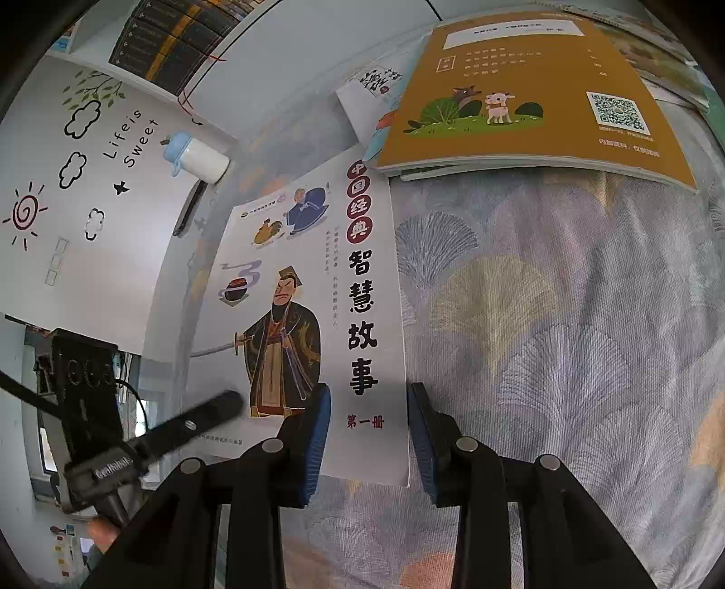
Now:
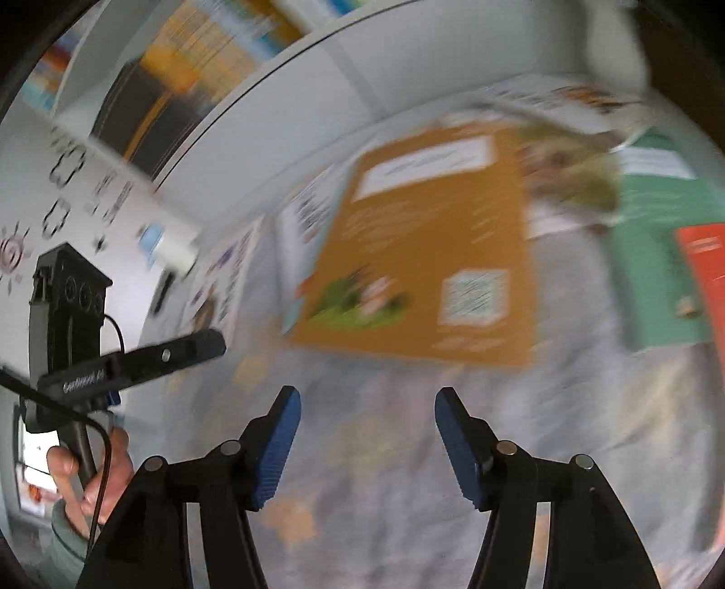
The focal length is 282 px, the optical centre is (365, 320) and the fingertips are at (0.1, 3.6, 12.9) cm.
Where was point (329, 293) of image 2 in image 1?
[431, 111]
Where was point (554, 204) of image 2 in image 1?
[651, 79]
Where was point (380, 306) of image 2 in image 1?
[507, 111]
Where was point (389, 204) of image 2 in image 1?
[485, 49]
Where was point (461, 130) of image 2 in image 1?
[542, 13]
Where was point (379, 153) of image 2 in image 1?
[459, 25]
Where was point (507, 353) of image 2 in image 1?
[671, 169]
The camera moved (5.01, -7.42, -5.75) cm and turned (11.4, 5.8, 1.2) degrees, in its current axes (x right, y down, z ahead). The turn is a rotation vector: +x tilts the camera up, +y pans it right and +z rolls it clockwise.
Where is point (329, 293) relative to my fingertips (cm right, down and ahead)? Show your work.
In image 1: (431, 111)
Lens distortion: too large to triangulate
Estimated depth ≈ 20.6 cm
Right of the camera = (x - centre x) · depth / focal length = (329 - 365) · 20.6 / 282 = -2.6 cm
Down from the camera = (y - centre y) · depth / focal length = (293 - 320) · 20.6 / 282 = -2.0 cm
Offset = (right, down, depth) - fingertips = (-2.6, -2.0, 20.6) - (0.1, 3.6, 12.9) = (-2.7, -5.6, 7.7) cm
Is that point where the fingertips would close? no
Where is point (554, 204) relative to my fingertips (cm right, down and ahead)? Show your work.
In image 1: (651, 79)
Lens distortion: too large to triangulate
Estimated depth ≈ 15.7 cm
Right of the camera ≈ 13.7 cm
Down from the camera ≈ -8.4 cm
Offset = (right, down, depth) - fingertips = (13.7, -8.4, 15.7) - (0.1, 3.6, 12.9) = (13.6, -12.0, 2.8) cm
Is that point where the fingertips would close? no
